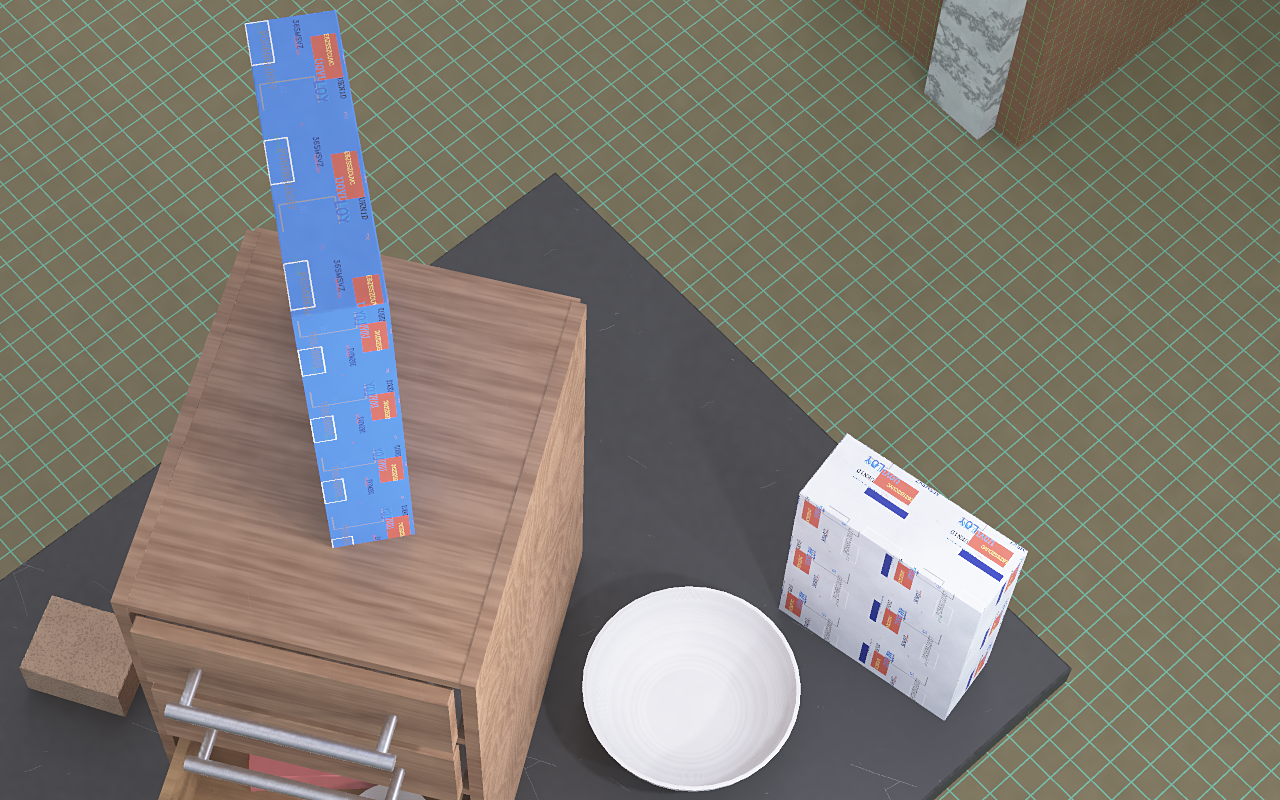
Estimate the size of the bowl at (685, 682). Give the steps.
Physical span ≈ 16.3 cm
Opposite edges: (616, 613), (766, 763)
Span in pixels = √((766 − 616)² + (763 − 613)²) = 212 px
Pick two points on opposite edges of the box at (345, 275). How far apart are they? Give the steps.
Physical span ≈ 5.2 cm
Opposite edges: (287, 285), (382, 270)
Span in pixels = √((382 − 287)² + (285 − 270)²) = 96 px
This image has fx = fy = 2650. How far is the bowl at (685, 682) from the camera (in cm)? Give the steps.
Depth = focal length × physical span ÷ span in pixels = 2650 × 16.3 ÷ 212 = 203.8 cm
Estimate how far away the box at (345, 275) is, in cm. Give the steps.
Depth = focal length × physical span ÷ span in pixels = 2650 × 5.2 ÷ 96 = 143.5 cm
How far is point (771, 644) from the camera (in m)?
2.056
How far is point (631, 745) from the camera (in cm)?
204.0
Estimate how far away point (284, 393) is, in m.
1.741
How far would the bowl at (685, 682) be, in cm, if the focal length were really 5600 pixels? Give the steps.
Depth = focal length × physical span ÷ span in pixels = 5600 × 16.3 ÷ 212 = 430.6 cm
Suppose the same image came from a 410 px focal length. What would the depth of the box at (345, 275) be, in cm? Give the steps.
Depth = focal length × physical span ÷ span in pixels = 410 × 5.2 ÷ 96 = 22.2 cm
